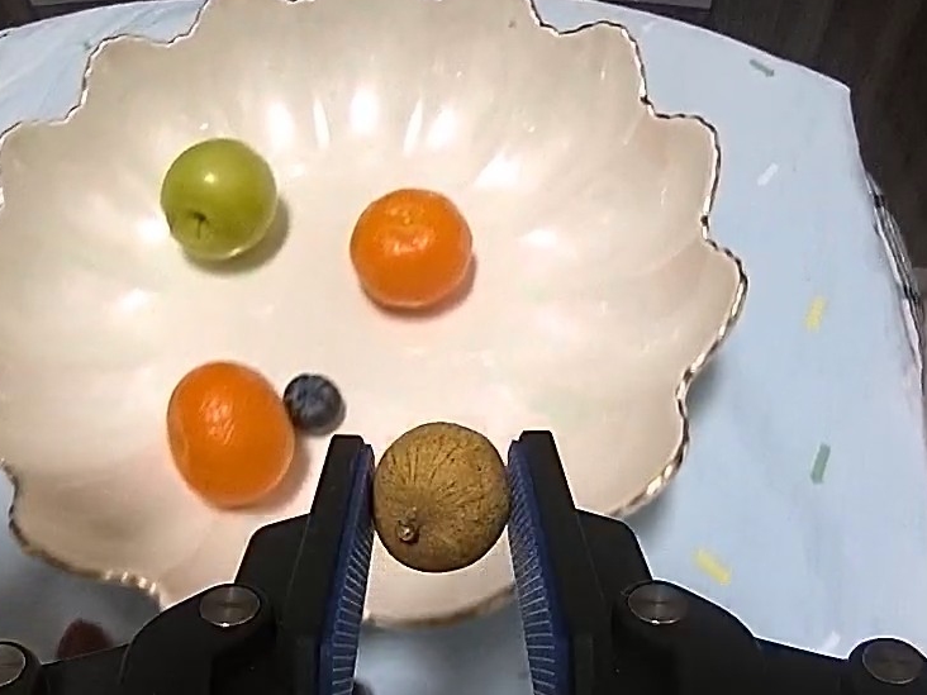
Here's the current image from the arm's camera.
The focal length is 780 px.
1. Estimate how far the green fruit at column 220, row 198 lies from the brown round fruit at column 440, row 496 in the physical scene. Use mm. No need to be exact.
213 mm
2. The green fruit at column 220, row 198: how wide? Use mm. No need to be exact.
47 mm
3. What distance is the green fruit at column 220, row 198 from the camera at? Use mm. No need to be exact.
295 mm
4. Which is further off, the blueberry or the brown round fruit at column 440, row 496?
The blueberry
